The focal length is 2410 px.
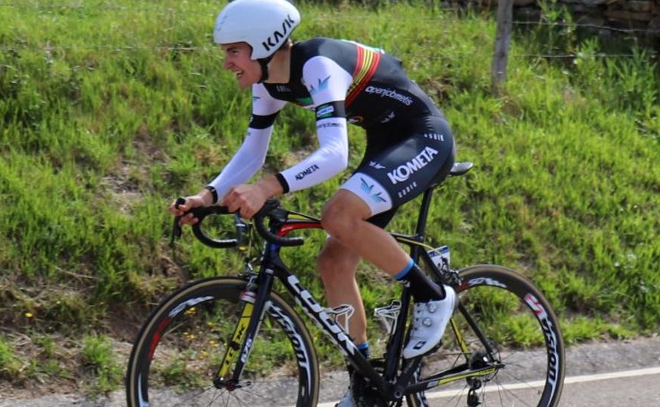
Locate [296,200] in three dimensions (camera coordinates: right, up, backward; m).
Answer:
(-0.22, 0.02, -15.55)

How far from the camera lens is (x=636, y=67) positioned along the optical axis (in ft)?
68.0

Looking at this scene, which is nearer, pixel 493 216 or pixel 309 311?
pixel 309 311

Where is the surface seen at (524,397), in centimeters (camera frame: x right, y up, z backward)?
(96, -96, -1186)

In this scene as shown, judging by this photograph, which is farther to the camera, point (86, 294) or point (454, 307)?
point (86, 294)

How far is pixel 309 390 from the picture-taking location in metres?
9.69

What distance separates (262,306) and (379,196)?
0.64 metres

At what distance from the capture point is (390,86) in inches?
396

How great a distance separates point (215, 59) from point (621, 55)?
4.70m

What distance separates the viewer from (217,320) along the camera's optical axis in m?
10.6

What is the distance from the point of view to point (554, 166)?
57.6ft

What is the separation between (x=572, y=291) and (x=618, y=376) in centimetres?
191

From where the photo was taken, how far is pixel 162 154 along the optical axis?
15898 mm

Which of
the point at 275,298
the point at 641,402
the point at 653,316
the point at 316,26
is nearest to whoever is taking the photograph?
the point at 275,298

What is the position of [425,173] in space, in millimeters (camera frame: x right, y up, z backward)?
(396, 124, -9970)

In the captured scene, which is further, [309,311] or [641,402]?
[641,402]

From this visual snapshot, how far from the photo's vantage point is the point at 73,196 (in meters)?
14.6

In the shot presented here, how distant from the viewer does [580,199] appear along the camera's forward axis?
1693cm

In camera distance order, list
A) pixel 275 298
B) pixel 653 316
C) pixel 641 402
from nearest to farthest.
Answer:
pixel 275 298, pixel 641 402, pixel 653 316

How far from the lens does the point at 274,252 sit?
961cm

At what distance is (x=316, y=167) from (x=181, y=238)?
535cm

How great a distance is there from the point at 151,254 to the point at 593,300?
306 cm

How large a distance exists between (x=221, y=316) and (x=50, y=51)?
7.23m
